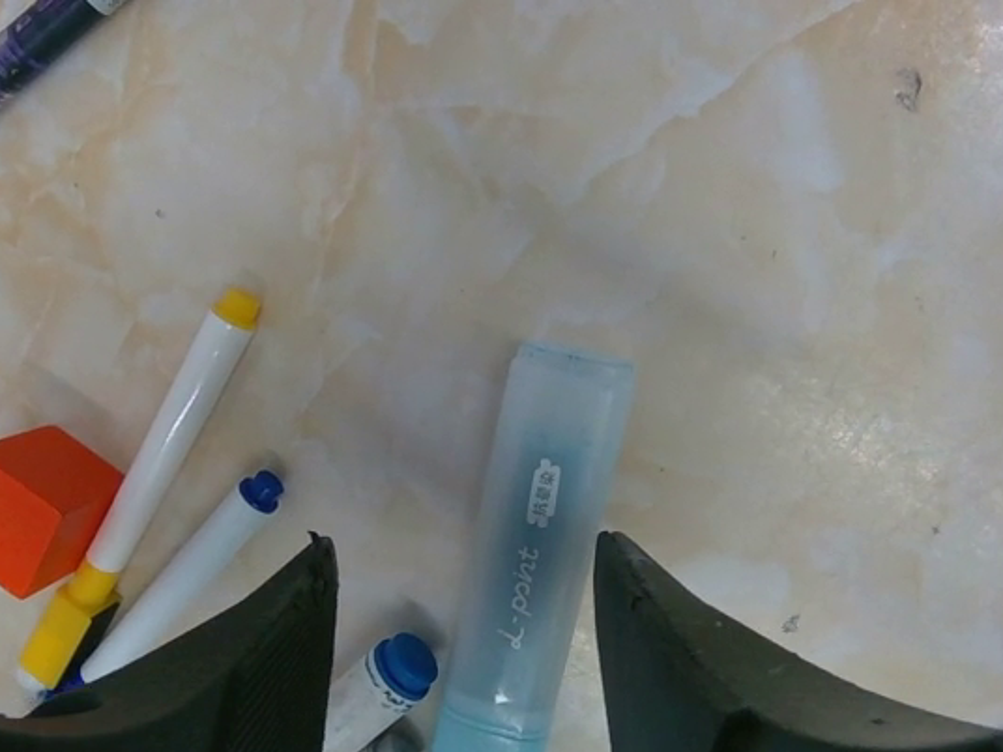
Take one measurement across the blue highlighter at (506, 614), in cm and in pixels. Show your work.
Real size ≈ 2.1 cm
Opposite edges: (467, 605), (571, 630)
Size in the image = √((571 − 467)² + (630 − 605)²) = 107 px
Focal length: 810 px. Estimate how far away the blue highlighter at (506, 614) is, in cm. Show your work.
Depth = focal length × real size ÷ size in the image = 810 × 2.1 ÷ 107 = 15.9 cm
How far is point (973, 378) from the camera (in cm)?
14.6
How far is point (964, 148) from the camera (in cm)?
13.7
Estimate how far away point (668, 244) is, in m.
0.152
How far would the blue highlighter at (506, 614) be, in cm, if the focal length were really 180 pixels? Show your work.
Depth = focal length × real size ÷ size in the image = 180 × 2.1 ÷ 107 = 3.5 cm
